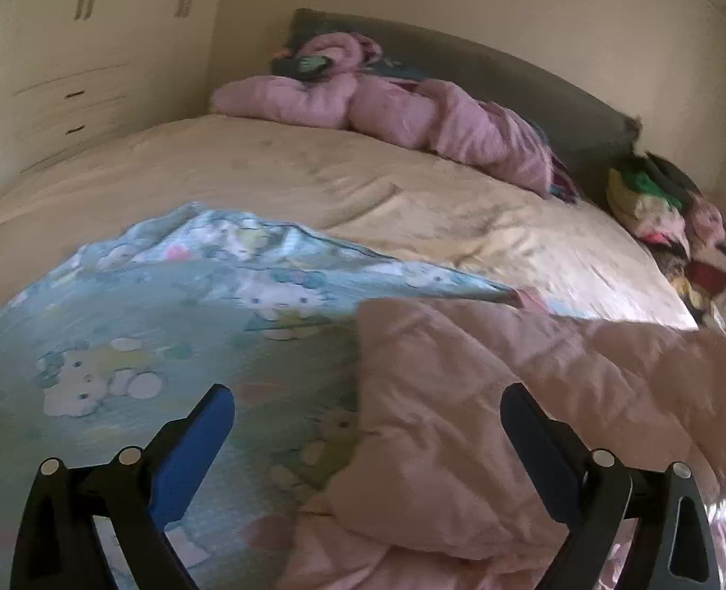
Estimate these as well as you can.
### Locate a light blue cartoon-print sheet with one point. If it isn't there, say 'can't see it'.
(x=153, y=332)

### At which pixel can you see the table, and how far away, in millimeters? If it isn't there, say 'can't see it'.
can't see it

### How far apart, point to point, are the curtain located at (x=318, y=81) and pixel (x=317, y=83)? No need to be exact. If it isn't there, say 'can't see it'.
can't see it

